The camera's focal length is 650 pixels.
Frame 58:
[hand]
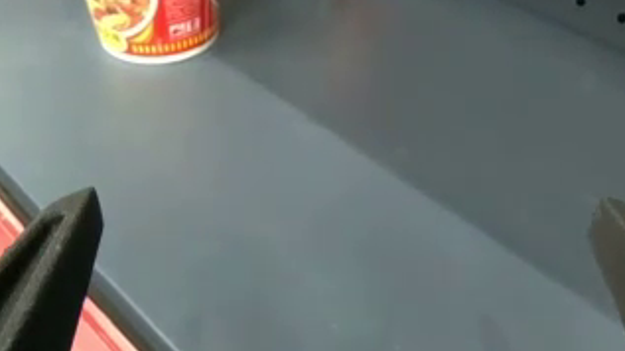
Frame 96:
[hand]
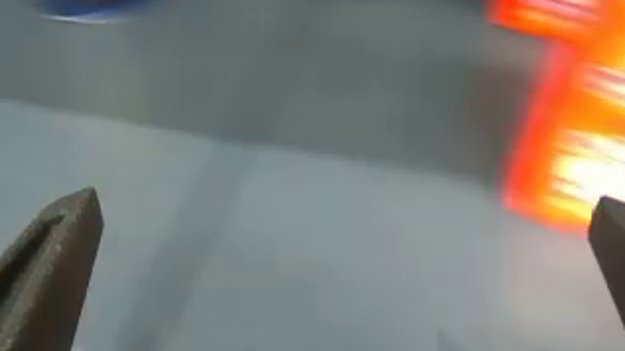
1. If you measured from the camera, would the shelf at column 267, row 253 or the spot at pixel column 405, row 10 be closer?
the shelf at column 267, row 253
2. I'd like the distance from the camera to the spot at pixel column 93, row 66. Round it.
0.29 metres
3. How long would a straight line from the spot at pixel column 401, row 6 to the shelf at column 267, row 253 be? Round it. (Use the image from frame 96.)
0.15 metres
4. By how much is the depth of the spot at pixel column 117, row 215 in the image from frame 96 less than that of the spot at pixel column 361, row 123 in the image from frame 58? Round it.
0.08 metres
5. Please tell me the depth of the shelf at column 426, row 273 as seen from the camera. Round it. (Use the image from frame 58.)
0.25 metres
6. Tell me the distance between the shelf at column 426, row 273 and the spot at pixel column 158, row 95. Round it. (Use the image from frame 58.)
0.17 metres
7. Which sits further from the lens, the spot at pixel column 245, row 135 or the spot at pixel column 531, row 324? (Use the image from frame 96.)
the spot at pixel column 245, row 135
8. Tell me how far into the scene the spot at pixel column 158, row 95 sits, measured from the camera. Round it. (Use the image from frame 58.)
0.33 metres
